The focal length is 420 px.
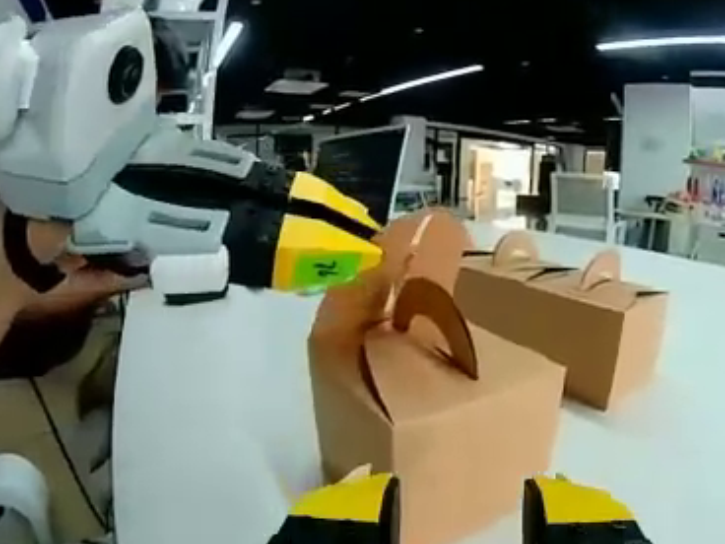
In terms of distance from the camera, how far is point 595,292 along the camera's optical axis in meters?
0.29

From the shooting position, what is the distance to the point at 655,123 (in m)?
4.10

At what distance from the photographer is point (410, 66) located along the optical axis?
497.5 cm

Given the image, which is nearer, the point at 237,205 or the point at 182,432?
the point at 237,205

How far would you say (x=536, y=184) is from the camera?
4863 millimetres

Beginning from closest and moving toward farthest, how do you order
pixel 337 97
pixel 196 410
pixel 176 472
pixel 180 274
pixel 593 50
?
pixel 180 274, pixel 176 472, pixel 196 410, pixel 593 50, pixel 337 97

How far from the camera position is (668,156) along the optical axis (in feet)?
13.04

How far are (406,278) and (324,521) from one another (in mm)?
128

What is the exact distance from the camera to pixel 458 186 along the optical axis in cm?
514.8

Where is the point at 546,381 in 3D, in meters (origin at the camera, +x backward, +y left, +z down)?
(-0.171, -0.082, 0.051)

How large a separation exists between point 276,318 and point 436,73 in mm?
5172

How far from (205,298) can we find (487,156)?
500.1 centimetres

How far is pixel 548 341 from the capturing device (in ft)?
1.02

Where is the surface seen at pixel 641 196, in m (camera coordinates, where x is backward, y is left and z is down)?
(-4.297, -3.444, -1.010)

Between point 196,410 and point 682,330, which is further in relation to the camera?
point 682,330

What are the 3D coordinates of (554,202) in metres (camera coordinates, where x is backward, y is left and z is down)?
(-2.635, -1.318, -0.503)

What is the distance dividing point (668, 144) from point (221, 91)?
6.15 meters

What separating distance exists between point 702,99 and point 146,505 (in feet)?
15.17

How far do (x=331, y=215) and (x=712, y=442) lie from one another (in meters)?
0.29

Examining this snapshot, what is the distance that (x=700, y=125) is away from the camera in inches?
111.01

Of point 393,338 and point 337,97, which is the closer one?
point 393,338

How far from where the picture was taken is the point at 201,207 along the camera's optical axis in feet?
0.57

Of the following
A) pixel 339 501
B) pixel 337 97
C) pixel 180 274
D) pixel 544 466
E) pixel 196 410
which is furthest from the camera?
pixel 337 97
